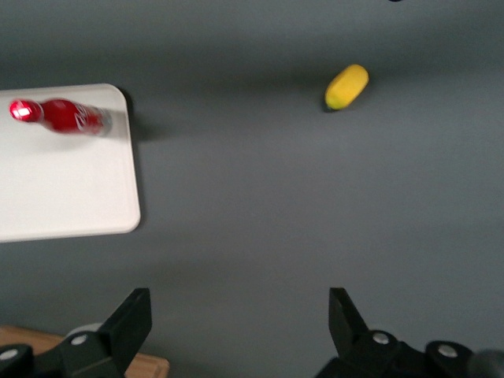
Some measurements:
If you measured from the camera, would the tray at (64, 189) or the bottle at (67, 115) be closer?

the bottle

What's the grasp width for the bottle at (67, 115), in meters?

approximately 0.046 m

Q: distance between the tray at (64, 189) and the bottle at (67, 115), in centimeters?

approximately 20.0 cm

